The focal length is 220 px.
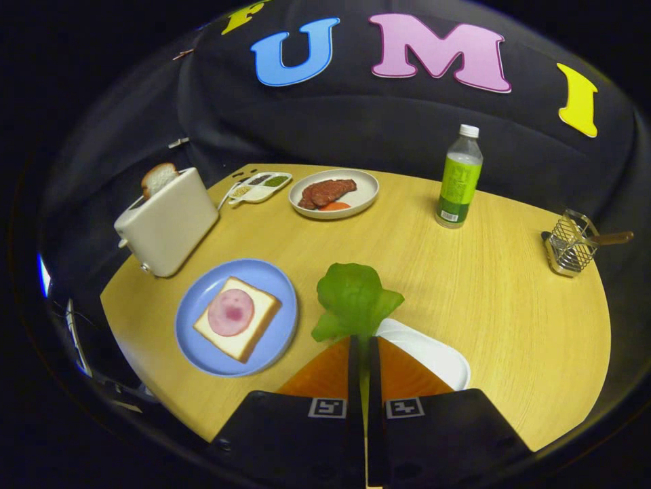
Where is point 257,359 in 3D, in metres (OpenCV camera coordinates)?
(-0.092, 0.160, 0.234)

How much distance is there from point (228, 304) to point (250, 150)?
773 millimetres

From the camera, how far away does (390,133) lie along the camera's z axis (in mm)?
515

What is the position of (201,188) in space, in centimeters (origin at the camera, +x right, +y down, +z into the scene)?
(-28.9, -14.5, 43.8)

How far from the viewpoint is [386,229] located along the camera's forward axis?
1.293 ft

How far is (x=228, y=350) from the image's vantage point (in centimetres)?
23.3

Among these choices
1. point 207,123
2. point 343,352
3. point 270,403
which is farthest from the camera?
point 207,123

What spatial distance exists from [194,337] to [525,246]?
59.1 centimetres

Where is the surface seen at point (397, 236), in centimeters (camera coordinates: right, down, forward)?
(12.4, -1.6, 37.3)

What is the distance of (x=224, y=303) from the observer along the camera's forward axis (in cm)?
28.3

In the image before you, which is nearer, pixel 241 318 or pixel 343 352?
pixel 343 352

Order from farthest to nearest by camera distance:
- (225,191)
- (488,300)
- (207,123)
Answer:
(207,123) → (225,191) → (488,300)

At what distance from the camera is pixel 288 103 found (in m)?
0.57

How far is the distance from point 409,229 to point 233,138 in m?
0.85

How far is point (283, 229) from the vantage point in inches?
17.55

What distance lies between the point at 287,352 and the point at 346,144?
623mm

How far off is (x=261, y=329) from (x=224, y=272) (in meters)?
0.14

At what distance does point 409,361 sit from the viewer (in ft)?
0.33

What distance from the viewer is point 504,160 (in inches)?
15.69

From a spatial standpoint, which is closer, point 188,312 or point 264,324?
point 264,324

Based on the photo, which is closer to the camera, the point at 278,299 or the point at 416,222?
the point at 278,299

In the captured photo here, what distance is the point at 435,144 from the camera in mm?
475

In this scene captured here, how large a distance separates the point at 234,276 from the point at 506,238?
0.49 meters
